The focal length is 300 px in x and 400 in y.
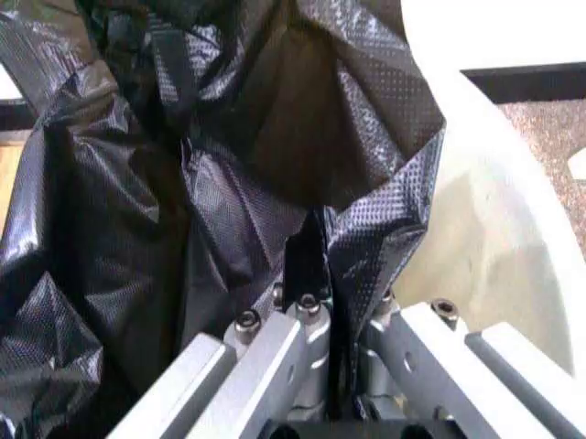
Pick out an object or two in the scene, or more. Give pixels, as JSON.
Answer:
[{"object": "garbage bag", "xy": [229, 183]}]

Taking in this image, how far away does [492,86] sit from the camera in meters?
0.448

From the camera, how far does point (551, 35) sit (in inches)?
15.23

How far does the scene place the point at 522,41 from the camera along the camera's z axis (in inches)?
15.52

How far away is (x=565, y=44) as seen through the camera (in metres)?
0.396

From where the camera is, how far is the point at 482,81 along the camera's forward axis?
0.443 m

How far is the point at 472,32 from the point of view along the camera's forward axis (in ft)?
1.276

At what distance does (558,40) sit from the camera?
1.286 feet
